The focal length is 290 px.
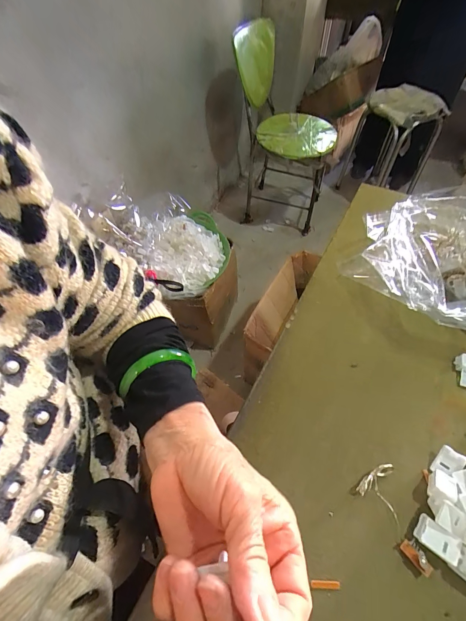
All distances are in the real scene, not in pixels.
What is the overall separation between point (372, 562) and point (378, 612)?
1.12 inches

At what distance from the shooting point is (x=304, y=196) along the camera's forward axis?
5.582ft

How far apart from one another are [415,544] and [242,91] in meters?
1.496

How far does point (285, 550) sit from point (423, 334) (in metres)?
0.294

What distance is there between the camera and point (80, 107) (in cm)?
83.4

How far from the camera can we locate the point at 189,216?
3.486ft

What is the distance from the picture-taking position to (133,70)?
3.177 ft

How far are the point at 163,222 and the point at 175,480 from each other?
3.221 ft

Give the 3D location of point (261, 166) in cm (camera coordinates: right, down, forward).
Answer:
(16.5, -83.8, 170.3)

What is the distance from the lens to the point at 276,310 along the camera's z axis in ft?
3.086

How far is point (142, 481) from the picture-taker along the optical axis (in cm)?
31.5

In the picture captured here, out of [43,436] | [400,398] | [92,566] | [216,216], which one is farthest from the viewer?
[216,216]

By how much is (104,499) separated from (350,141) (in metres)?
1.888

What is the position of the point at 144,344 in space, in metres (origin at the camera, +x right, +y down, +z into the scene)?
(-0.086, 0.033, 0.285)

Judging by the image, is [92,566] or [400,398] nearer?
[92,566]

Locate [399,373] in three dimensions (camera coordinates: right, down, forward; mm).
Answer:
(186, 71, 326)

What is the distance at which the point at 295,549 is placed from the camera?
170 millimetres

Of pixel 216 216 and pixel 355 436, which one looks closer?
pixel 355 436

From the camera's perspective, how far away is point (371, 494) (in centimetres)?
25.7

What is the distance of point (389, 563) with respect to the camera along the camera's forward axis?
0.767 feet

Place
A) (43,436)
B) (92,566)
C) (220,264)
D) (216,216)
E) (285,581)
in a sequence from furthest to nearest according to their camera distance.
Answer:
(216,216) → (220,264) → (92,566) → (43,436) → (285,581)

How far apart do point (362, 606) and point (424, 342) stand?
259 mm
